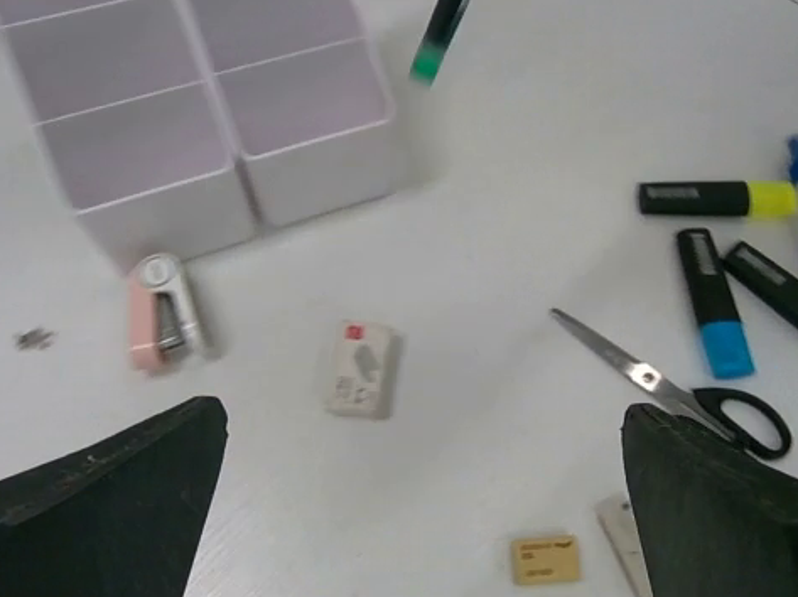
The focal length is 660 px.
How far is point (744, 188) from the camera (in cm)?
43.7
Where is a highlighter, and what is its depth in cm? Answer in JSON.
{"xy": [704, 270], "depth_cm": 41.2}
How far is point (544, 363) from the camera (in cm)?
39.6
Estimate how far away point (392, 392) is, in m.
0.385
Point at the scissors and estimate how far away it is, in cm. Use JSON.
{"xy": [704, 403], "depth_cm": 38.1}
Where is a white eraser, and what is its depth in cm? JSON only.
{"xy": [366, 349], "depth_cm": 37.9}
